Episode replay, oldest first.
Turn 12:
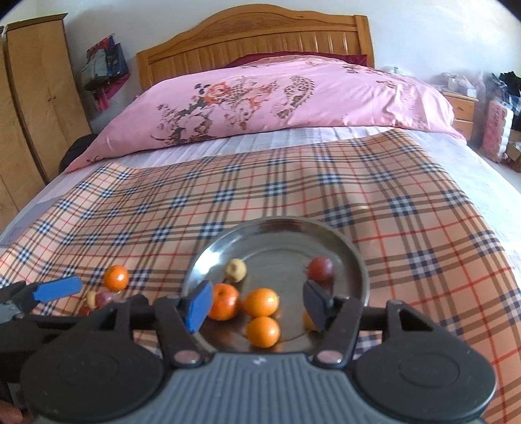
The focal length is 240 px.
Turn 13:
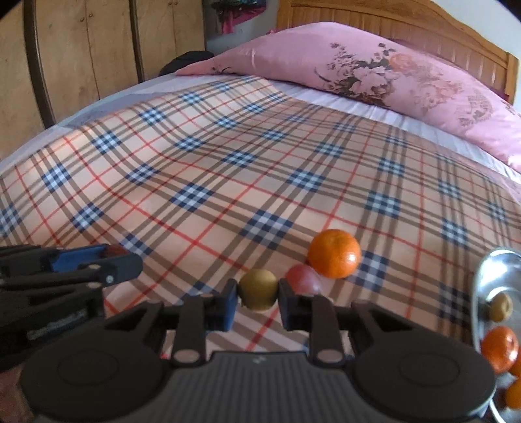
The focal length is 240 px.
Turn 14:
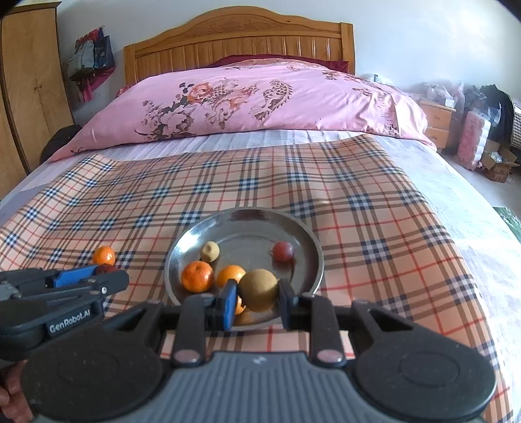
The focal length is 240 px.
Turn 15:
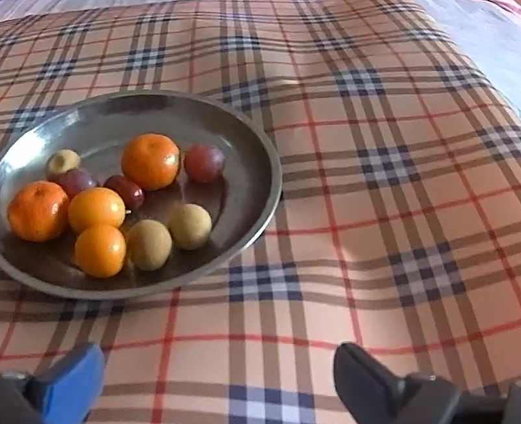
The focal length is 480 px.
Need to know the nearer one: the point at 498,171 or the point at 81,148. The point at 498,171 is closer to the camera.
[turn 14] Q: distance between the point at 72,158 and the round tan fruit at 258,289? 119.1 centimeters or so.
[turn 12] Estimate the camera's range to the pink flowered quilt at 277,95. That's 73.9 centimeters.
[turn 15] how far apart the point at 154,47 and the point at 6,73 They're about 17.4 centimeters apart.
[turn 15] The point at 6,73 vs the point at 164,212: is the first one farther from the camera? yes
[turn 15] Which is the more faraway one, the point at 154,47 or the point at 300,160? The point at 154,47, I'd say.
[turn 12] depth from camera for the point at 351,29 Roughly 130.4 centimeters from the viewpoint.
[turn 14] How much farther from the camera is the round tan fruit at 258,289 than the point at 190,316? Around 4.8 centimeters, I think.
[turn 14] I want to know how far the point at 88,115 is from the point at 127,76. Approximately 64.7 centimeters.
